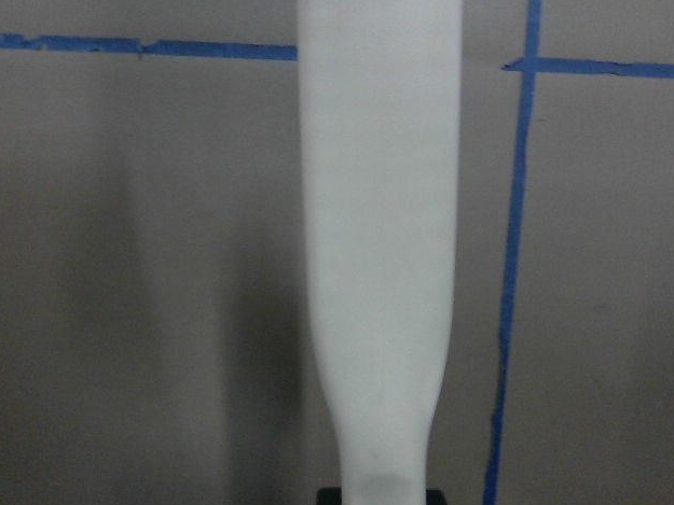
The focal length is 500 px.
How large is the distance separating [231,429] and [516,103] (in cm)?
31.2

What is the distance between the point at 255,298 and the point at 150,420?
0.400 feet

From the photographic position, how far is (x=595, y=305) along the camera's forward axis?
376 mm

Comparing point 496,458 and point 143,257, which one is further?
point 496,458

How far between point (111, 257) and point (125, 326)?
2.01 inches

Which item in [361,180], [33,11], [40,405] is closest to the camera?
[361,180]

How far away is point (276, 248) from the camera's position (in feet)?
1.157

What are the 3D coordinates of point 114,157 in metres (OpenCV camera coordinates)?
(-0.151, -0.065, 0.339)

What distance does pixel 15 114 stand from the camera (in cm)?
33.1

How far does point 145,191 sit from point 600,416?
0.381 meters

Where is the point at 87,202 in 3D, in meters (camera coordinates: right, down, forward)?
(-0.172, -0.034, 0.343)

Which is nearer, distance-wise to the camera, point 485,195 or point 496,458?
point 485,195

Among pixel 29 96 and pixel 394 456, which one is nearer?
pixel 394 456

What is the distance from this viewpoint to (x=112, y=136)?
0.336m

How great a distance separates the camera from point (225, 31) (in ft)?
1.085

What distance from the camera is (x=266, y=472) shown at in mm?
377

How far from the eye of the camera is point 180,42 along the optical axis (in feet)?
1.083

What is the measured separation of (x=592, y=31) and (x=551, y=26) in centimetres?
3.0

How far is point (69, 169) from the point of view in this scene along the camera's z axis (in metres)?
0.339

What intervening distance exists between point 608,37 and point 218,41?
0.268 meters

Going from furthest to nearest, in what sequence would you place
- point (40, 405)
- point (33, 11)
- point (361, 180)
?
1. point (40, 405)
2. point (33, 11)
3. point (361, 180)

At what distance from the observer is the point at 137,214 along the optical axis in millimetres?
346

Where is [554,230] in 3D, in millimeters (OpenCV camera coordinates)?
(159, -16, 364)
